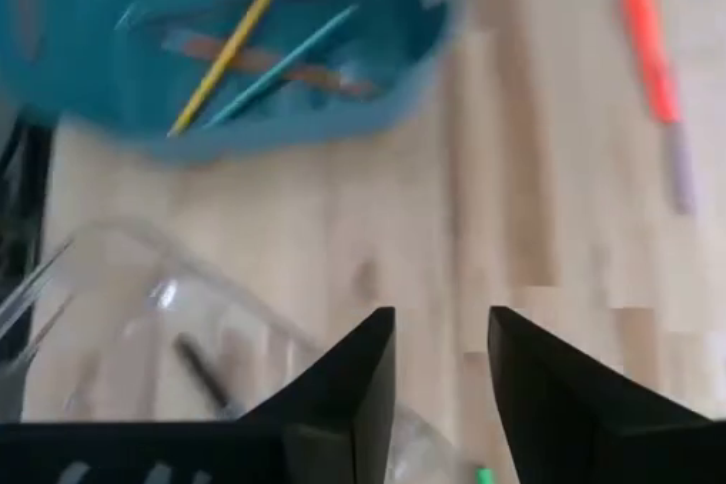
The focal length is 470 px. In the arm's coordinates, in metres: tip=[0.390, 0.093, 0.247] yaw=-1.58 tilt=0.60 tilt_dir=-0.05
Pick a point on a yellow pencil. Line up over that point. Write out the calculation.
Yellow pencil: pixel (218, 66)
Spot straight below the gripper: (407, 348)
Gap right in the picture: about -0.160 m
Gap up in the picture: about 0.233 m
Picture right, in the arm's axes = (cos(yaw), sin(yaw)) = (cos(-1.58), sin(-1.58)) = (-0.009, -1.000)
Picture up, in the arm's axes = (-sin(yaw), cos(yaw)) = (1.000, -0.009)
Move = gap right * picture right + gap up * picture up = -0.160 * (-0.009, -1.000) + 0.233 * (1.000, -0.009) = (0.234, 0.158) m
Target = tip + move = (0.390, 0.093) + (0.234, 0.158) = (0.624, 0.251) m
Distance to move = sqrt(0.234^2 + 0.158^2) = 0.282 m
Lined up before moving (within 0.02 m)? 0.282 >= 0.02, so no
